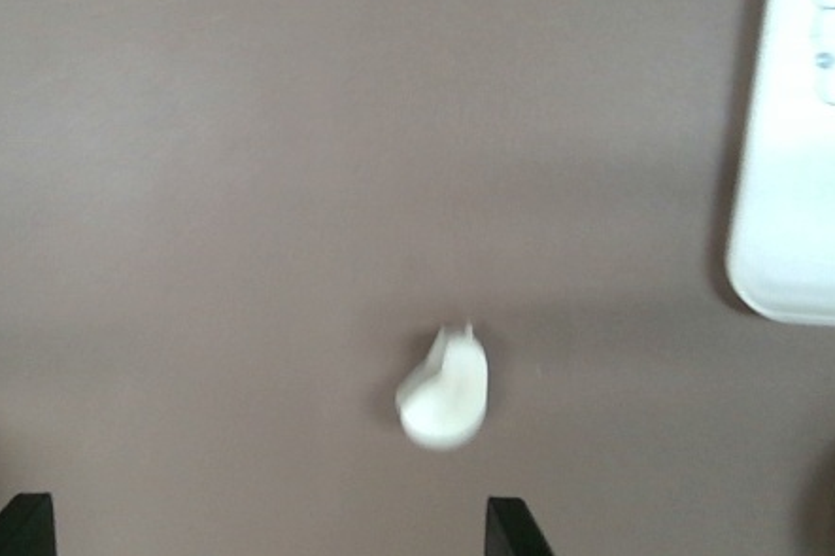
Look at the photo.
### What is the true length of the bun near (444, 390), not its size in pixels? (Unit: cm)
6.9 centimeters.

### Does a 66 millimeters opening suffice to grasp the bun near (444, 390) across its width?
Yes.

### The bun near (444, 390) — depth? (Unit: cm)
41.9 centimeters.

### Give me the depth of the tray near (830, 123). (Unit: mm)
407 millimeters.

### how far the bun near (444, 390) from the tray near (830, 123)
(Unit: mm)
263 millimeters.

